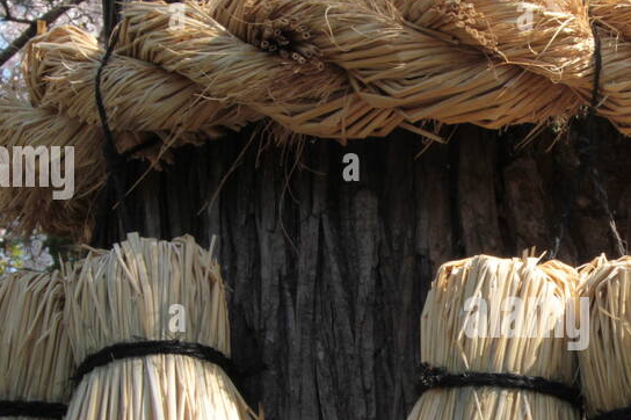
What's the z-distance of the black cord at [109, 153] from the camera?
About 7.3 feet.
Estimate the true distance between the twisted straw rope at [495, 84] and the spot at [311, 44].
About 0.6 feet.
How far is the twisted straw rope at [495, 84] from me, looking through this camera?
About 6.8 feet.
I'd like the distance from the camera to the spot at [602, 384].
About 6.7 feet.
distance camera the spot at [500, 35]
About 6.8 feet.
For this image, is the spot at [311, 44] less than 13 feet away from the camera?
Yes.
